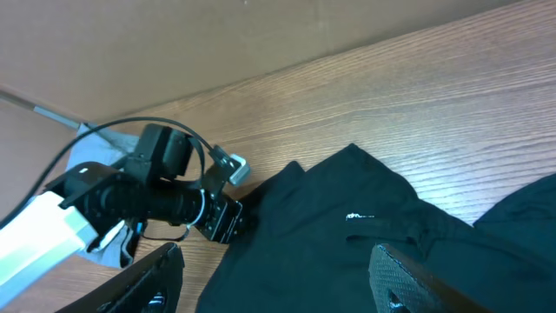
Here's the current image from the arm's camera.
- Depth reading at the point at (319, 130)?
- 54.8 centimeters
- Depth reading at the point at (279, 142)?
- 57.9 centimeters
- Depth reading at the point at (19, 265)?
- 24.6 centimeters
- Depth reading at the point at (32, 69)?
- 66.1 centimeters
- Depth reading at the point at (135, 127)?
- 82.1 centimeters
